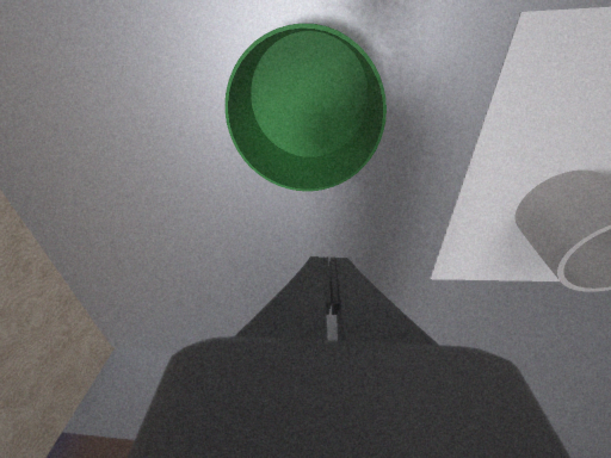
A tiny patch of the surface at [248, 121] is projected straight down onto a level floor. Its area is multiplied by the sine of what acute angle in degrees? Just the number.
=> 7
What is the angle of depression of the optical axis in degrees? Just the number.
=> 51
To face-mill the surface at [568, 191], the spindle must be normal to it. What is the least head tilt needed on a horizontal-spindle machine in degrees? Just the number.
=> 2
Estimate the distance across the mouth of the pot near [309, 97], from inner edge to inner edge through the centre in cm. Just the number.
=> 10.4
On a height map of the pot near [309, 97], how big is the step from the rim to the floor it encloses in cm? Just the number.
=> 5.1
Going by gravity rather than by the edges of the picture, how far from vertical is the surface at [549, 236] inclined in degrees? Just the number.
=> 1
